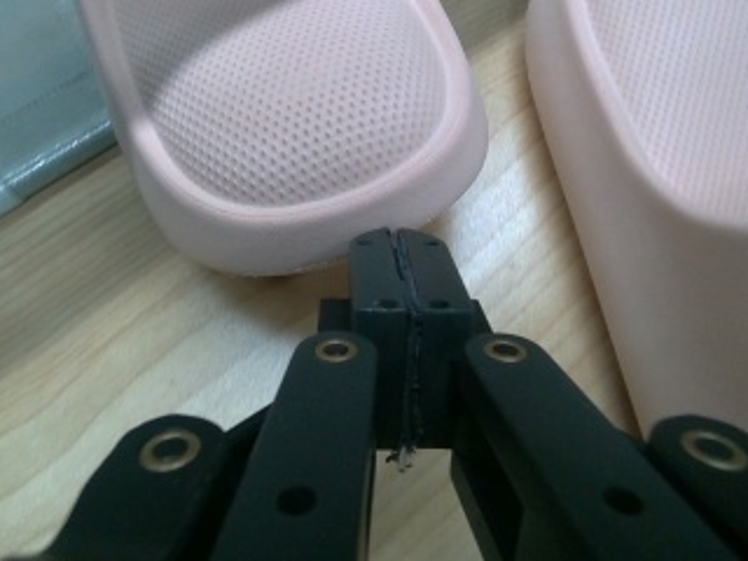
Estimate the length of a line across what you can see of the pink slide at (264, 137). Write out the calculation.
Real size ≈ 8.8 cm
Edge pixels: (118, 137), (487, 137)
Size in pixels = 487 - 118 = 369 px
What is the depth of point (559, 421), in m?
0.061
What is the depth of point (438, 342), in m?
0.081
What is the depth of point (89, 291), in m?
0.141
